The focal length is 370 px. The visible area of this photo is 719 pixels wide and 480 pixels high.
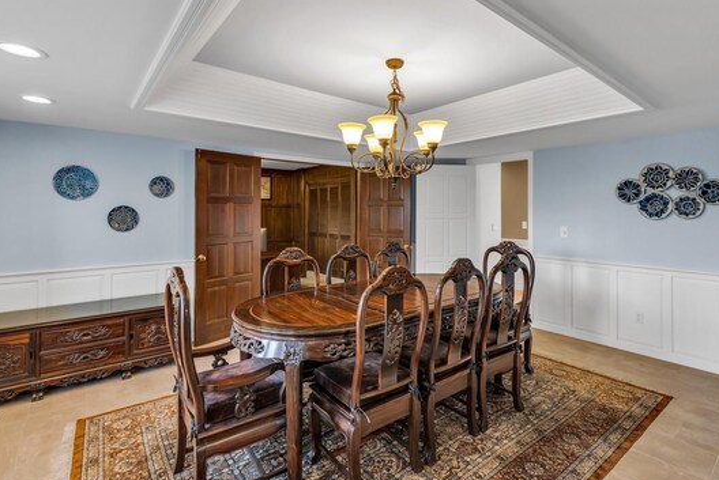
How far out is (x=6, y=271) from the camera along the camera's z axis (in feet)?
11.2

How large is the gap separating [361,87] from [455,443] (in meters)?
2.80

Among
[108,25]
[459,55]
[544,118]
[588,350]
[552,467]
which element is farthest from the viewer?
[588,350]

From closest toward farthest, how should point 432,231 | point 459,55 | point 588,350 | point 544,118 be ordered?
point 459,55 → point 544,118 → point 588,350 → point 432,231

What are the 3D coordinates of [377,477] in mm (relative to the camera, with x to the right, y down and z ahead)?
(108, 1272, 2047)

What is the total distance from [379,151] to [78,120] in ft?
8.46

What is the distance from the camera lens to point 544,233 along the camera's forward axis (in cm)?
447

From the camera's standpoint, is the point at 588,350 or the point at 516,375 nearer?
the point at 516,375

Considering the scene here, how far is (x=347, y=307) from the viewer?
242cm

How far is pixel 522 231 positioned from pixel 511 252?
376 centimetres

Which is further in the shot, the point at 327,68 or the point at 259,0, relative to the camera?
the point at 327,68

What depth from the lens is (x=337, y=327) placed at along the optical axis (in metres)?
2.00

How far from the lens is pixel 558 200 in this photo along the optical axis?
428 centimetres

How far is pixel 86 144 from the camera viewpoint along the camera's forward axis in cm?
362

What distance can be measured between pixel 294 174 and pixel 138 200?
11.7 feet

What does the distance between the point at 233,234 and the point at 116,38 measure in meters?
2.66

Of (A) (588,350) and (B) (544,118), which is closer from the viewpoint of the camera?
(B) (544,118)

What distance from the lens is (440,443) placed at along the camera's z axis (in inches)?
91.5

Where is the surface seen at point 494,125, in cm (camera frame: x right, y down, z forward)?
(130, -109, 338)

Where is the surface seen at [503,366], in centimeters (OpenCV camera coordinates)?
(103, 89, 260)

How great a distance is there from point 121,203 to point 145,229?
32 centimetres

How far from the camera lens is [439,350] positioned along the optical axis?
2381 millimetres

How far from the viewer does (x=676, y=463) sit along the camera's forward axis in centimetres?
207
